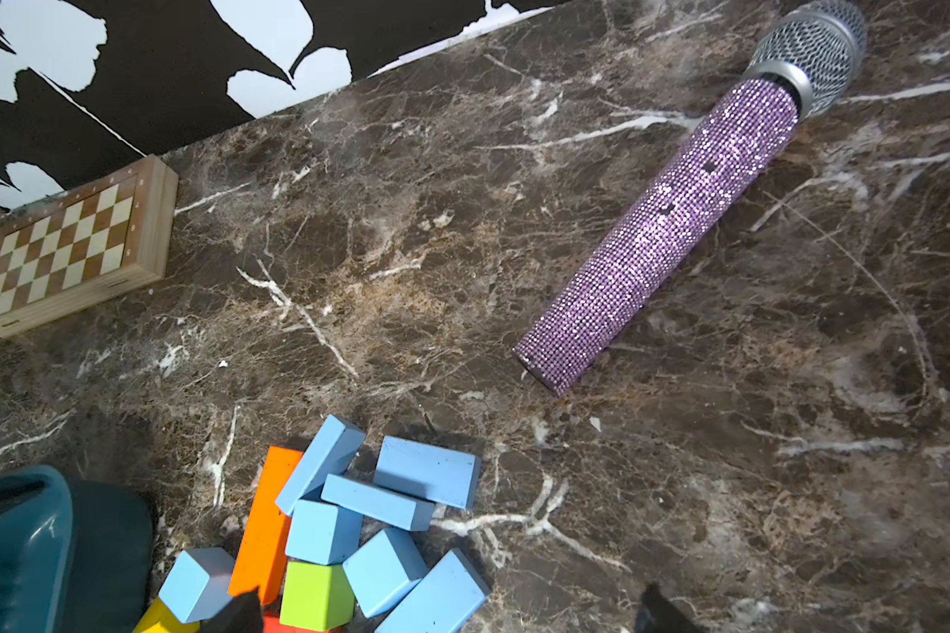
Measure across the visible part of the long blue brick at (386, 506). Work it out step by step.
Actual size ≈ 6.6 cm
Edges: (323, 488), (430, 519)
Apparent size = √((430 - 323)² + (519 - 488)²) = 111 px
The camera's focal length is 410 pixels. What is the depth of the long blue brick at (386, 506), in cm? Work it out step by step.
Depth = focal length × actual size / apparent size = 410 × 6.6 / 111 = 24.4 cm
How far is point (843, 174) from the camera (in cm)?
22.7
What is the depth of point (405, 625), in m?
0.220
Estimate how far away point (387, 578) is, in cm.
21.5
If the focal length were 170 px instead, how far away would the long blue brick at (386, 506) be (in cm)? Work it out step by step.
Depth = focal length × actual size / apparent size = 170 × 6.6 / 111 = 10.1 cm
